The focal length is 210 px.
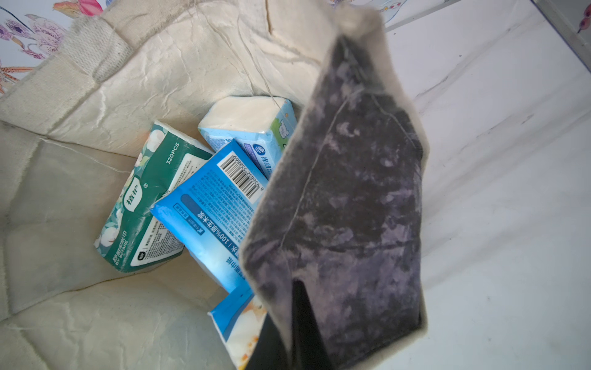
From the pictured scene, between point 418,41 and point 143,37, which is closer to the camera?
point 143,37

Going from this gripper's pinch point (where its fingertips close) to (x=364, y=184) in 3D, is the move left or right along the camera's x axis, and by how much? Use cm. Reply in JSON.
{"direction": "right", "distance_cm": 4.1}

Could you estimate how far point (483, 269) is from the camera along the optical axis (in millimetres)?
225

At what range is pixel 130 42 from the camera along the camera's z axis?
6.13 inches

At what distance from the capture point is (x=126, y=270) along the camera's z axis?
0.200m

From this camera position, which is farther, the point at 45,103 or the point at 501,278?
the point at 501,278

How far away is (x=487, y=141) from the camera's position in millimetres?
262

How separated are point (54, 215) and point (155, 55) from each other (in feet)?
0.522

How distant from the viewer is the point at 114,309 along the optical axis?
0.622 ft

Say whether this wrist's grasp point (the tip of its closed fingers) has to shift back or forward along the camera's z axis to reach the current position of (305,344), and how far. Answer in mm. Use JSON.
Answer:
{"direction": "back", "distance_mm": 33}

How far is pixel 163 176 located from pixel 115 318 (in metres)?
0.125

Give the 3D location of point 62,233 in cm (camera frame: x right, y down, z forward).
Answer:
(-20.5, 4.8, 18.7)

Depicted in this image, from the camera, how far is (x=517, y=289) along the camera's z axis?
0.210 metres

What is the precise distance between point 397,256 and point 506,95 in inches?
12.00

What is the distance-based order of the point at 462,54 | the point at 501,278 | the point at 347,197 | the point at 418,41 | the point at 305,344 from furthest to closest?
the point at 418,41 > the point at 462,54 > the point at 501,278 > the point at 347,197 > the point at 305,344

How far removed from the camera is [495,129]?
0.263 m

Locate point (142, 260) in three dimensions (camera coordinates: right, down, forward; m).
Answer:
(-0.145, 0.076, 0.204)

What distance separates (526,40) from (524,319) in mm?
328

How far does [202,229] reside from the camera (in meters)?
0.169

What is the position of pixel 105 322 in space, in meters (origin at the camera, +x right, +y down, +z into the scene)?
(-0.161, 0.119, 0.181)

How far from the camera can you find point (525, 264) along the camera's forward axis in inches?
8.40

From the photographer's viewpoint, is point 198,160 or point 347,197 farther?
point 198,160

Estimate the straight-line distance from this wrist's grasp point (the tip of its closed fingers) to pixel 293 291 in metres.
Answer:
0.025

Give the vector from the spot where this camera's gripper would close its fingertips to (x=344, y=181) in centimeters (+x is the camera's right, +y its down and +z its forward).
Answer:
(2.8, -4.9, 1.1)

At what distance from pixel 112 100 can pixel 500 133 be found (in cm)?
42.4

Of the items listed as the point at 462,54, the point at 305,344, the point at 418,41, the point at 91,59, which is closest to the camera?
the point at 305,344

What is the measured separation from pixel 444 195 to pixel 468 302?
11.2cm
